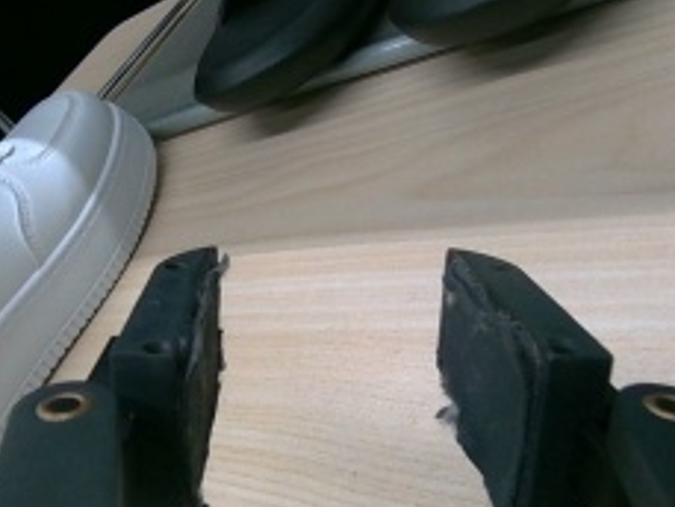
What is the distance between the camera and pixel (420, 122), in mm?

roughly 233 millimetres

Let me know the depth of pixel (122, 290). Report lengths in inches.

roughly 10.5 inches

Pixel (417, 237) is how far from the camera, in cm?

roughly 19.3 centimetres

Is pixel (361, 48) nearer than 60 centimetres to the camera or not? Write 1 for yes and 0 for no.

1

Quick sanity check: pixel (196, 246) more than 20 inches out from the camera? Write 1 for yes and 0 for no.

0

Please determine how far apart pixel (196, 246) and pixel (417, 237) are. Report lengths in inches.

roughly 4.1 inches

